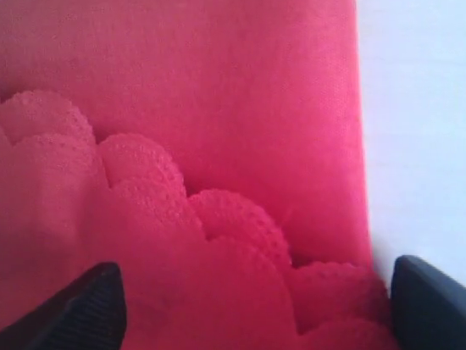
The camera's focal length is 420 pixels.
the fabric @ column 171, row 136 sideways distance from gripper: left 1.0 inches
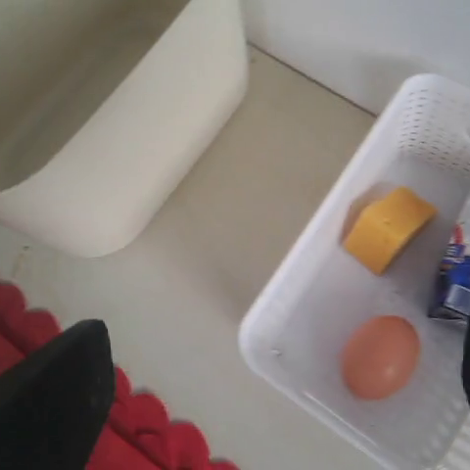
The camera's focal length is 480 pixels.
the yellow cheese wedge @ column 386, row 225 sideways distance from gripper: right 2.7 inches
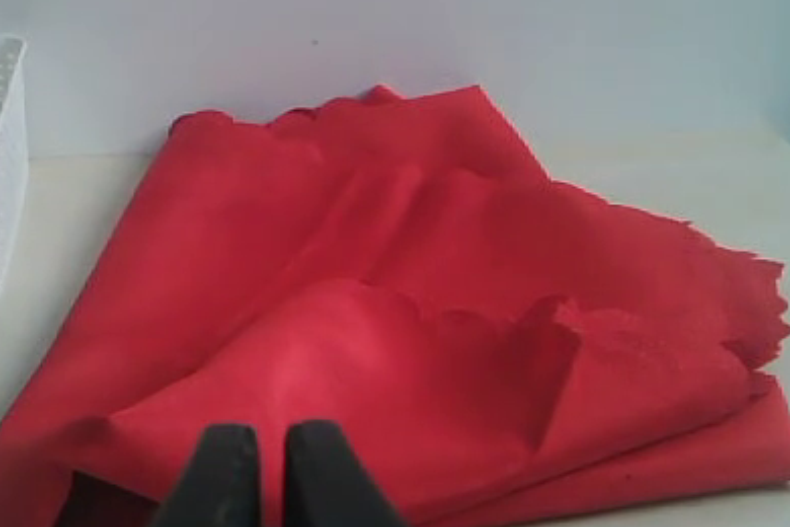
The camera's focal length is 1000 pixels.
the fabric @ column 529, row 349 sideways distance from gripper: right 4.2 inches
